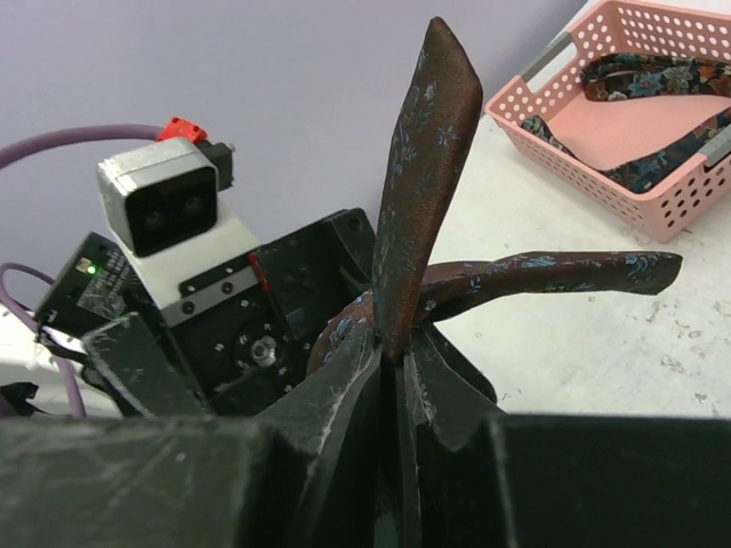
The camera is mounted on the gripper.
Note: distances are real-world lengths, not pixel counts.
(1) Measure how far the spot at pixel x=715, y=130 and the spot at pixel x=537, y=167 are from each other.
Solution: Estimated: 21.8 cm.
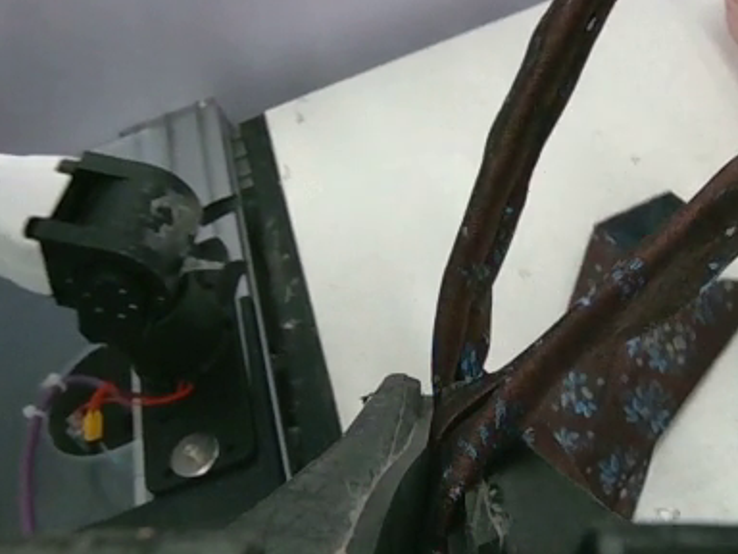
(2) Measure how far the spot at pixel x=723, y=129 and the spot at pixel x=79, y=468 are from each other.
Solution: Estimated: 48.0 cm.
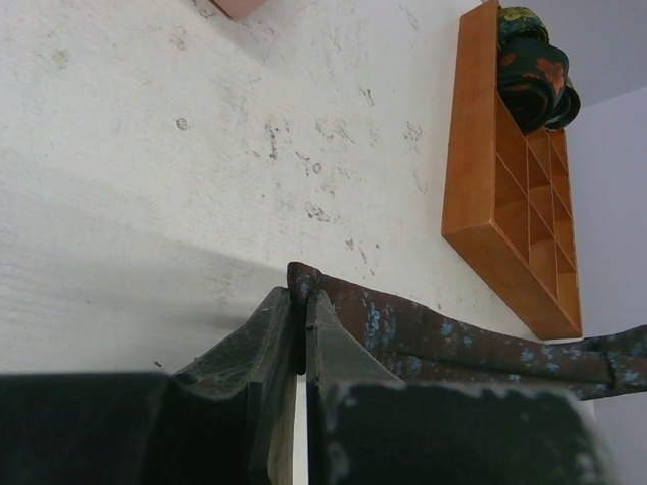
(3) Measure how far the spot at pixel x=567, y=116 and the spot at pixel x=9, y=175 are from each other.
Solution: Estimated: 63.0 cm.
